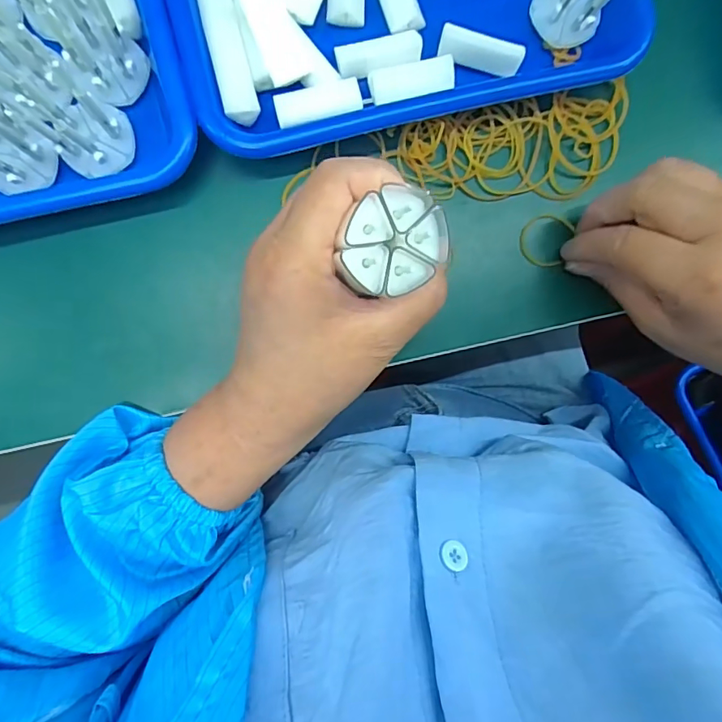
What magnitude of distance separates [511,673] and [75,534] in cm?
19.3

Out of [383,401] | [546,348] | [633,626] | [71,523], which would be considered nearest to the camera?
[633,626]

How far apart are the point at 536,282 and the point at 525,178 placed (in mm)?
61

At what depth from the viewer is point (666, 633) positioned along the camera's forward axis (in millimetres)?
165

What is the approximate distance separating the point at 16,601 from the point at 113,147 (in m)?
0.222

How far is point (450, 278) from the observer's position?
0.290 meters

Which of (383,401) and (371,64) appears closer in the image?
(371,64)

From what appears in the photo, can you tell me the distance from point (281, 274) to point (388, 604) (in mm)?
127

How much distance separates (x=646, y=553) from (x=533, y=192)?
0.200 m

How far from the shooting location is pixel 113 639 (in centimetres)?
21.2

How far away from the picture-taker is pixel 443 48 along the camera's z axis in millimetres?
270

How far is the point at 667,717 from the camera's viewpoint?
0.153m

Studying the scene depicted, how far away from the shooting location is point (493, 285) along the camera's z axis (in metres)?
0.290

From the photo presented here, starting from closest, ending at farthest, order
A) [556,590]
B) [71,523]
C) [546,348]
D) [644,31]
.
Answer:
[556,590]
[71,523]
[644,31]
[546,348]

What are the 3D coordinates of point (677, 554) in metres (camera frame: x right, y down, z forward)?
(0.136, 0.083, 0.210)

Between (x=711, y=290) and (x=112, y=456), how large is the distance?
303mm

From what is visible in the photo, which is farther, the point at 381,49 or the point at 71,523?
the point at 381,49

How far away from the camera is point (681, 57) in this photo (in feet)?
0.995

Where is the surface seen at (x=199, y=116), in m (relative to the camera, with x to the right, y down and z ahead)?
(-0.082, -0.124, 0.247)

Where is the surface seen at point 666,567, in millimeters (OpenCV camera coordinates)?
(122, 82, 194)

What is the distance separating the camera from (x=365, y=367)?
8.10 inches

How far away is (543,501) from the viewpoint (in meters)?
0.228

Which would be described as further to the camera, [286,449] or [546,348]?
[546,348]
